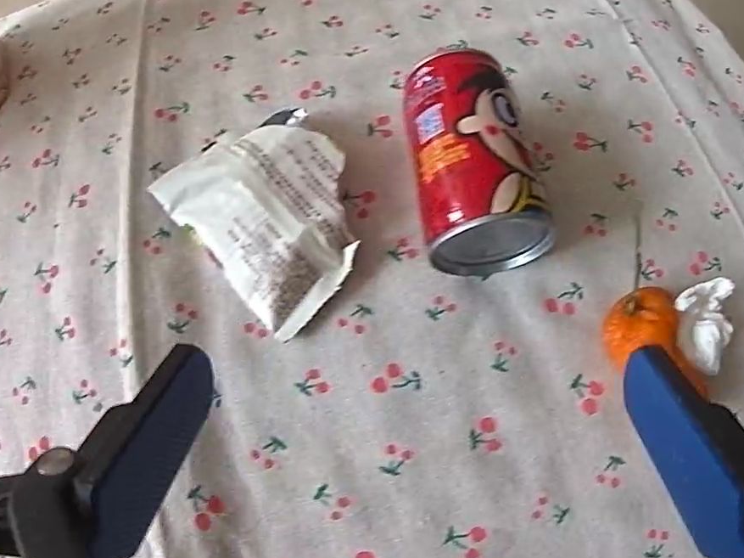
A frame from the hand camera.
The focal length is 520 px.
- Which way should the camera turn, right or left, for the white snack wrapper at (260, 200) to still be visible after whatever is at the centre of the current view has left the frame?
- left
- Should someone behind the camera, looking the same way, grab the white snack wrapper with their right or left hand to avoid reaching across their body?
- left
